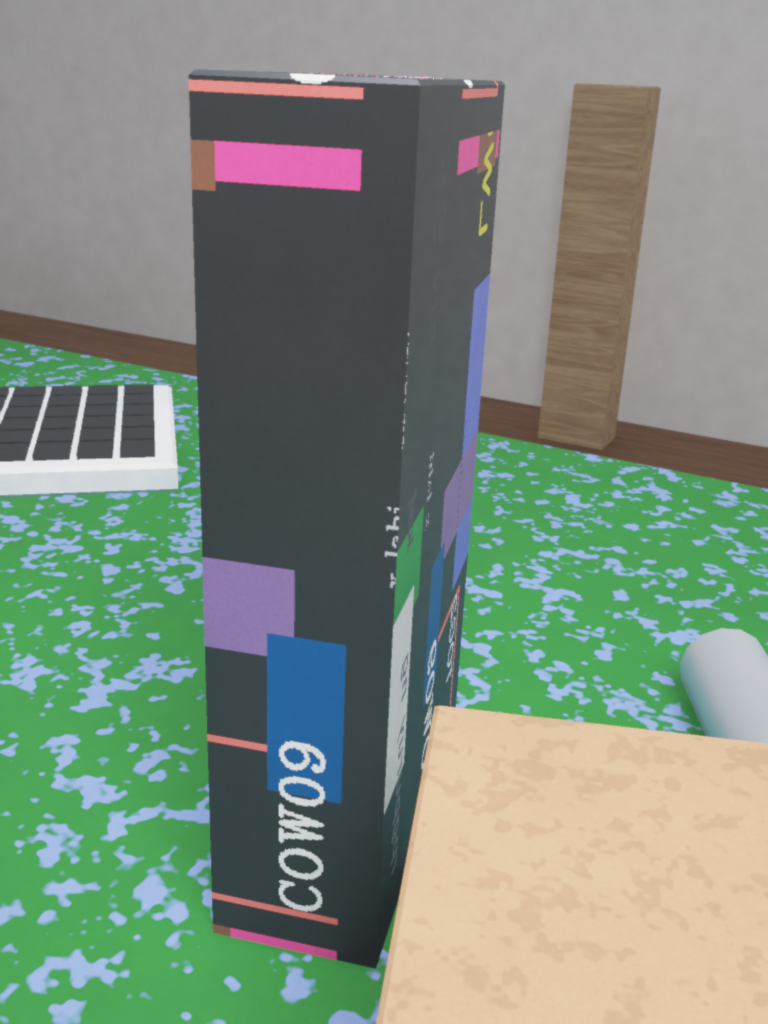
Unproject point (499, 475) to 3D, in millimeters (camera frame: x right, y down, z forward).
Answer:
(57, -18, 520)

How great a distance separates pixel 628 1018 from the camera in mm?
123

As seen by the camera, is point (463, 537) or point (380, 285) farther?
point (463, 537)

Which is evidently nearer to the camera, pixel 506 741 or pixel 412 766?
pixel 506 741

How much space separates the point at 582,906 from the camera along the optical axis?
0.456 ft

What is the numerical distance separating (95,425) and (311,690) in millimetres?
339

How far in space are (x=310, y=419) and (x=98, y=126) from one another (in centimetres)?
365.6

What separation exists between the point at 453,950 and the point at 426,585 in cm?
10.6

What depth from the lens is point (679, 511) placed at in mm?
486

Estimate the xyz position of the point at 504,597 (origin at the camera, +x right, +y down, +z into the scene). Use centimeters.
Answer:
(4.6, 3.2, 39.8)

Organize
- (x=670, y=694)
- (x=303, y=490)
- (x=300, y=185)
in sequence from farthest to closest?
(x=670, y=694), (x=303, y=490), (x=300, y=185)

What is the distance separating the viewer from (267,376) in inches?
7.27

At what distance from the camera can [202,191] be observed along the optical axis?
175 millimetres

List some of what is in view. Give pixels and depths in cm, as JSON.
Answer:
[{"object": "box", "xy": [333, 473], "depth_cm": 18.9}]

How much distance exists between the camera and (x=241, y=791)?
0.724ft

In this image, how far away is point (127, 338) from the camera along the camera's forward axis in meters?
3.638

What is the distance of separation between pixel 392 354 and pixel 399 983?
98mm

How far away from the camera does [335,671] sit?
204 millimetres
